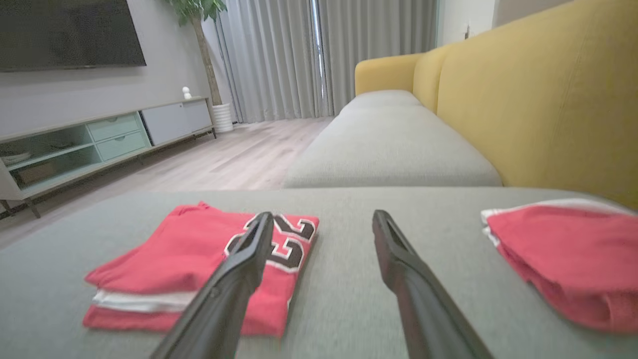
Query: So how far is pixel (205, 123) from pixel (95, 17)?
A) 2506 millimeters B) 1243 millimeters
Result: B
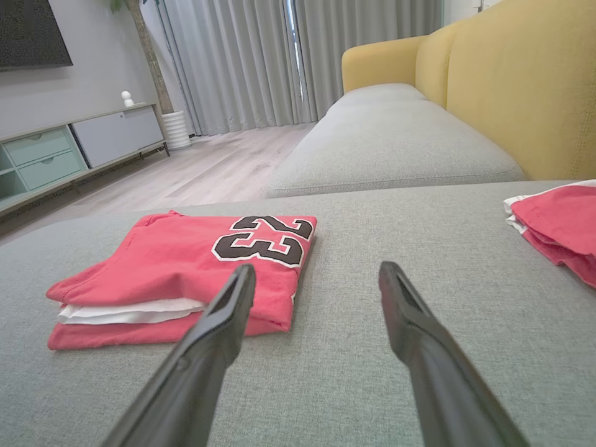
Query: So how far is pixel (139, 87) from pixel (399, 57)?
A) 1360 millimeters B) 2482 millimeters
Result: B
